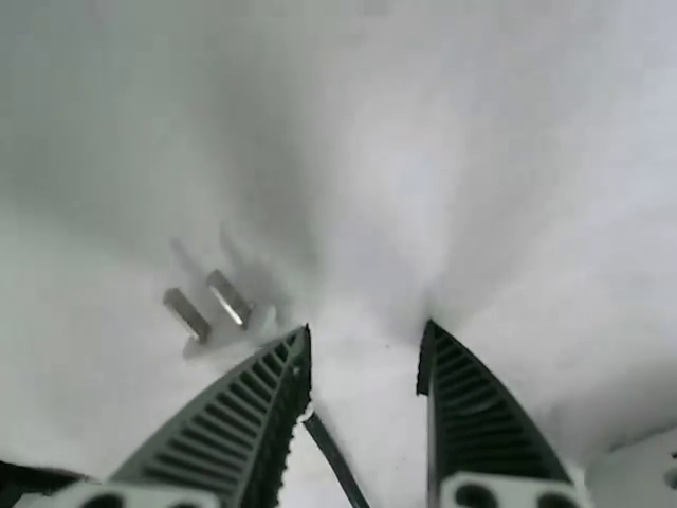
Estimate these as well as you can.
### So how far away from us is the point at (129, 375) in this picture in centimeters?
About 16 cm from the camera.

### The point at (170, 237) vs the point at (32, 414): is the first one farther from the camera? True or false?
False

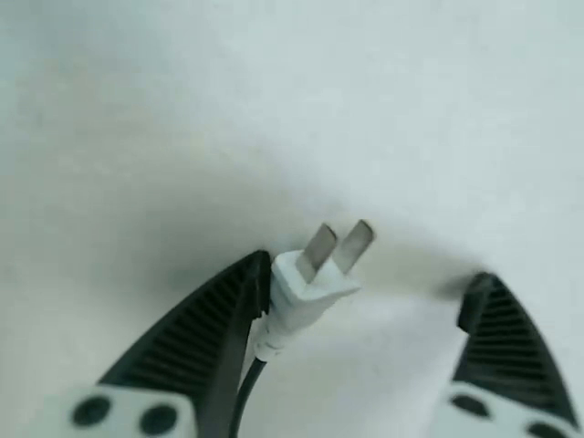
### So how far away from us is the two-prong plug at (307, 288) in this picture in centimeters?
About 11 cm from the camera.

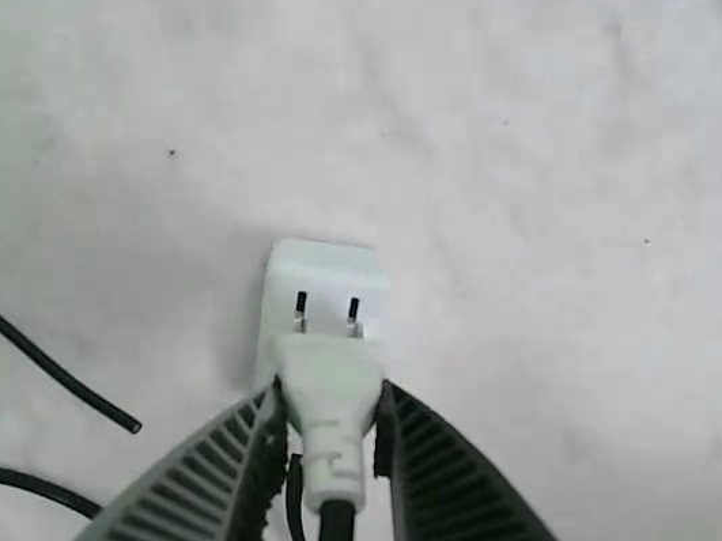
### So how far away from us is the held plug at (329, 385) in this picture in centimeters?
About 12 cm from the camera.

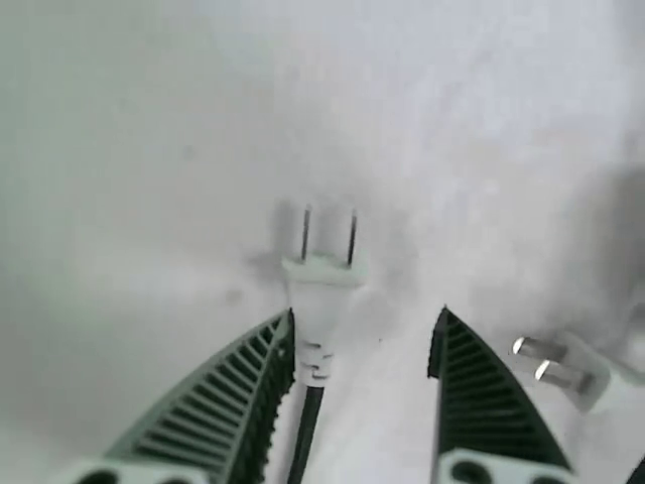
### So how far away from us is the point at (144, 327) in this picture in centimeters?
About 14 cm from the camera.

